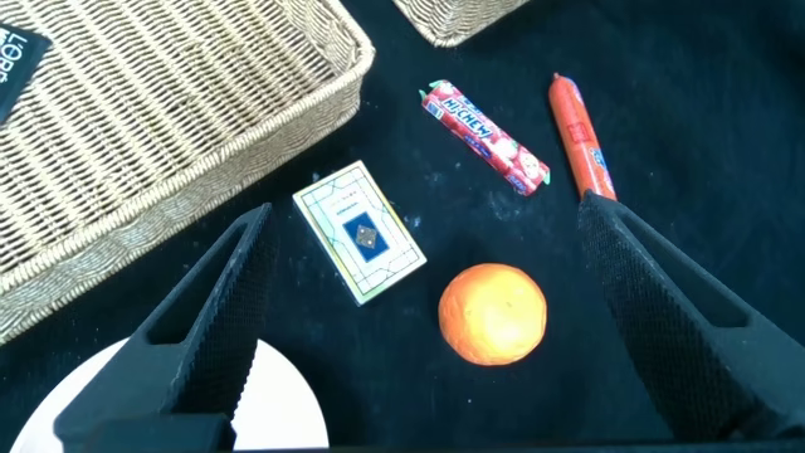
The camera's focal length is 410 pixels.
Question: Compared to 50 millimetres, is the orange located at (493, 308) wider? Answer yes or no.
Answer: yes

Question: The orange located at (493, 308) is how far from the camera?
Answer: about 0.255 metres

